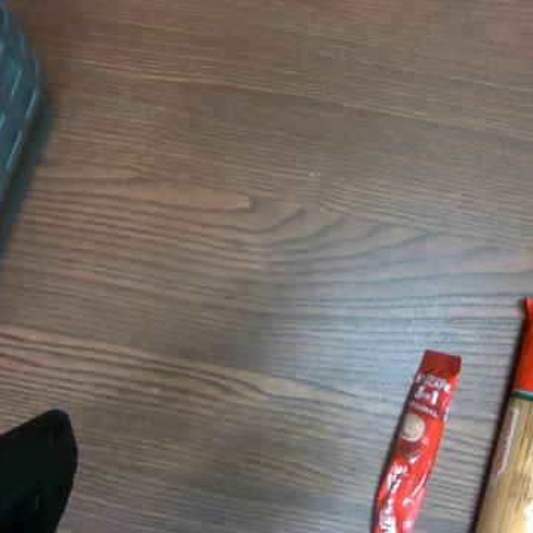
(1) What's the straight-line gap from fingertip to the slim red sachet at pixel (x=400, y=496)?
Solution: 0.243 metres, roughly.
